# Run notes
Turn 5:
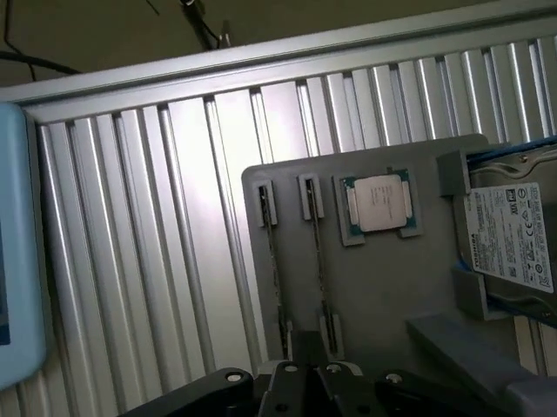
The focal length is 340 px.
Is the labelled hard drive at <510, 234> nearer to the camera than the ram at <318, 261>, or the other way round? The labelled hard drive
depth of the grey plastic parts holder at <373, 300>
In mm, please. Approx. 281 millimeters
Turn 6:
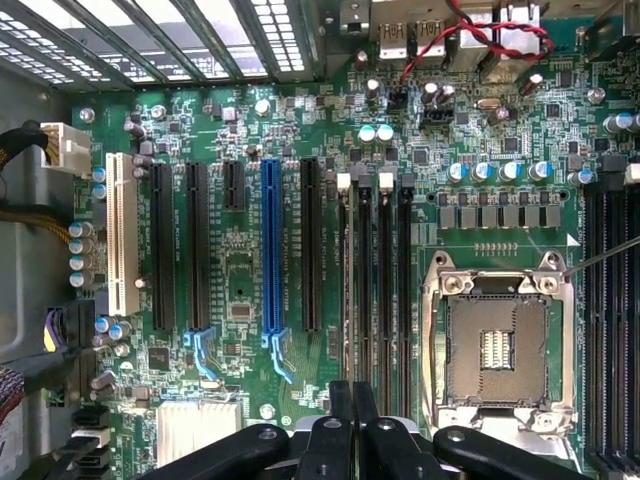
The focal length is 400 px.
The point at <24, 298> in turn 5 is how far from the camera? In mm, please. Approx. 251 millimeters
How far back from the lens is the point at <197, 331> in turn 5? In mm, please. Approx. 291 millimeters
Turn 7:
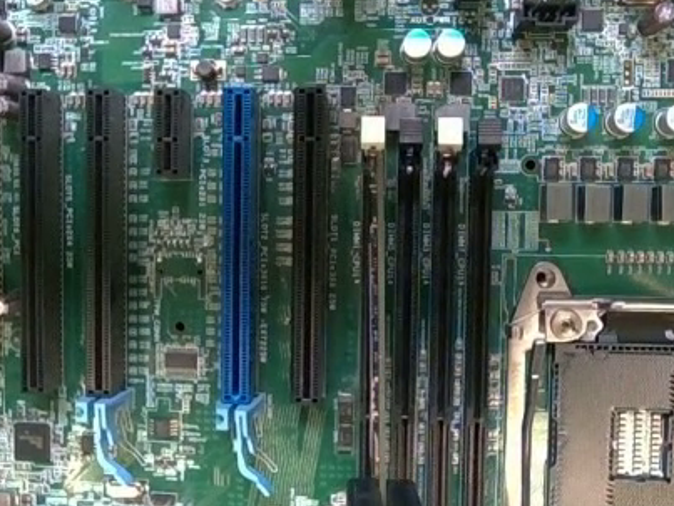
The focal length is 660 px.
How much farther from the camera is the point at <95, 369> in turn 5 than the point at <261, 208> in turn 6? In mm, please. 81 millimeters
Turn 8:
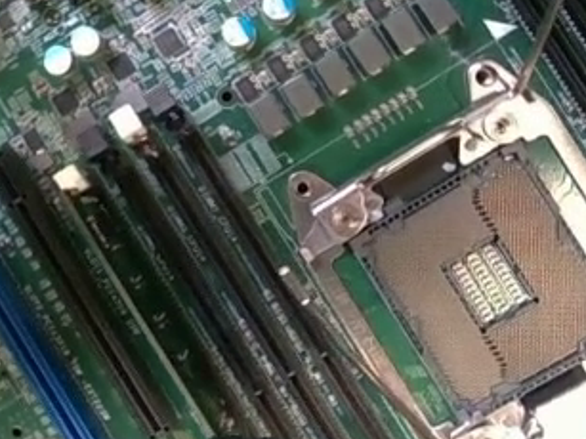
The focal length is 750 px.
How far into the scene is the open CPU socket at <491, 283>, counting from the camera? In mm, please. Approx. 213 millimeters
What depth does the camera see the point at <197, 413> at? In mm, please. Approx. 210 millimeters
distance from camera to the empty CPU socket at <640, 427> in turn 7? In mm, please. Approx. 190 millimeters
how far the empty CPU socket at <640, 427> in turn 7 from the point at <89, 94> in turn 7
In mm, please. Approx. 186 millimeters
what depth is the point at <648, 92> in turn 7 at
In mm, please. Approx. 187 millimeters
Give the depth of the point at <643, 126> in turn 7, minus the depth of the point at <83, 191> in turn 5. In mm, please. -106 millimeters
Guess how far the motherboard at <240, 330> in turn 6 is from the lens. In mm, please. Approx. 217 millimeters
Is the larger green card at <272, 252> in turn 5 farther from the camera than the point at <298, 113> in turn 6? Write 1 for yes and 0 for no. 1
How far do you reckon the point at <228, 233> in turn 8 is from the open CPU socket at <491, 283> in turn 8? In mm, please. Approx. 72 millimeters
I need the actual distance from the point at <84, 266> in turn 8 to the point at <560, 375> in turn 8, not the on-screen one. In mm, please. Approx. 132 millimeters
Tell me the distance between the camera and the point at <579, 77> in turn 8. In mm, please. Approx. 206 millimeters
